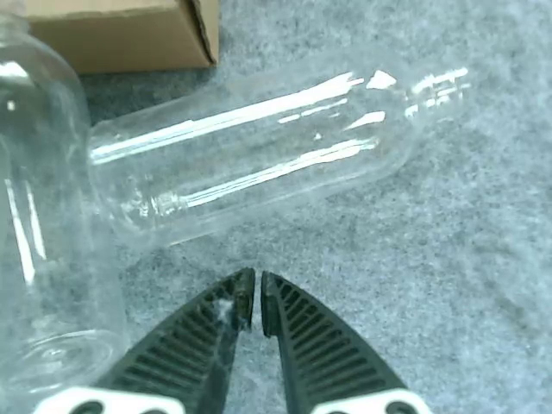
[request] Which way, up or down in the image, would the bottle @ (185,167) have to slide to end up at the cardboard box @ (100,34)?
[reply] Up
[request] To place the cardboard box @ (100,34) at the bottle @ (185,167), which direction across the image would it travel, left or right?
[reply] Right
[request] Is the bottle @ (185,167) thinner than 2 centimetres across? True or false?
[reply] False
